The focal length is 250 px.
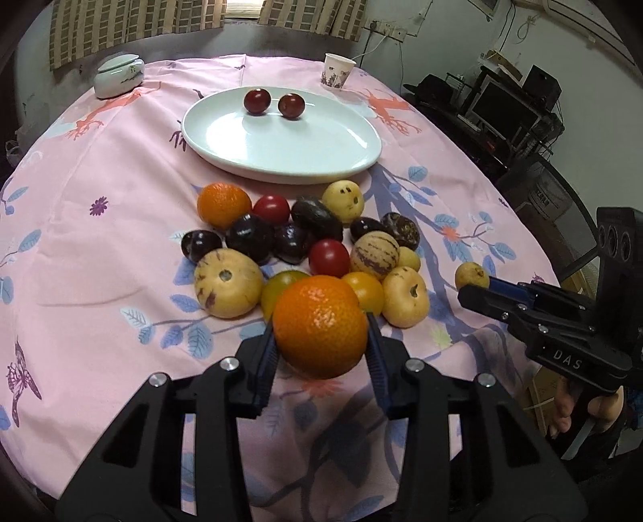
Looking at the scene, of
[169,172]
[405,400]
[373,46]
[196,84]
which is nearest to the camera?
[405,400]

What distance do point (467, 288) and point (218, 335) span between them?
0.17 metres

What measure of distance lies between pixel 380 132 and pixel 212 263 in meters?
0.36

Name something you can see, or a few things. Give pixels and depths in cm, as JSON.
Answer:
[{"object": "orange", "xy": [319, 325], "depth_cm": 9.2}, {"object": "white plate", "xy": [281, 160], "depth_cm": 26.2}]

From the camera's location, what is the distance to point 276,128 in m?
0.30

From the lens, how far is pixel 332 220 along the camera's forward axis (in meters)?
0.19

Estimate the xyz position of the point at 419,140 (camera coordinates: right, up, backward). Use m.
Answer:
(0.182, 0.212, -0.400)

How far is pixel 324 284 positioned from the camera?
0.11 metres

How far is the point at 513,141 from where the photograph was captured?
862 mm

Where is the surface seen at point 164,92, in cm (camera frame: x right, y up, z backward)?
(-31.2, 32.1, -33.5)

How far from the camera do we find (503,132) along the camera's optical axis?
1.01 meters

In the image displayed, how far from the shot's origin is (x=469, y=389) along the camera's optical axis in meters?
0.06

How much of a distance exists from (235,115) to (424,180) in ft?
0.94

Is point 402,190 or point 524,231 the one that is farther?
point 524,231

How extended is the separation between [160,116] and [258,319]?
0.34 metres

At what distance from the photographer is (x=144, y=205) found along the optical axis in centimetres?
18.8

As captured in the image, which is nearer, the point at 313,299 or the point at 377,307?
the point at 313,299

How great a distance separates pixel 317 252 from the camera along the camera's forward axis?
179 mm
